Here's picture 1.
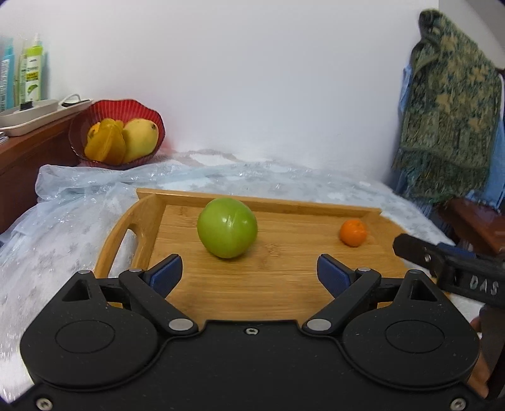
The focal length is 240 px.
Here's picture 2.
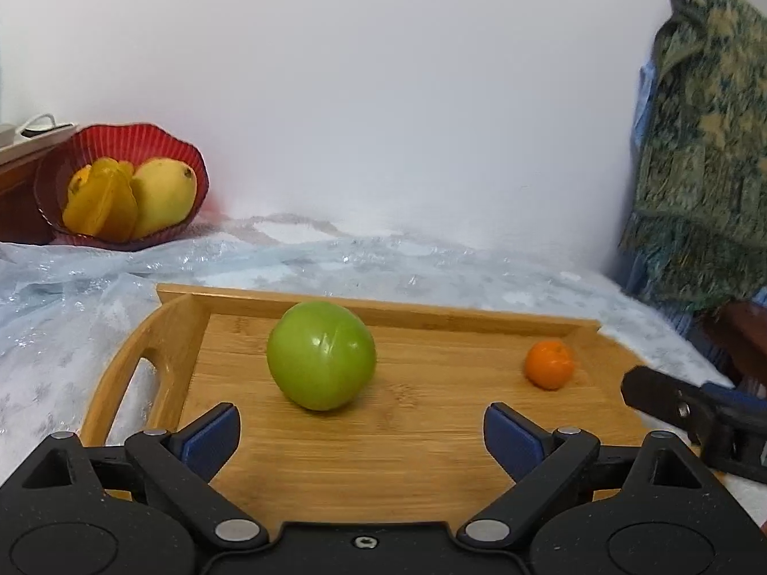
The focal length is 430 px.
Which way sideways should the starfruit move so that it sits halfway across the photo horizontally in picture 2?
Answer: right
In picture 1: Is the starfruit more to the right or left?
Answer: left
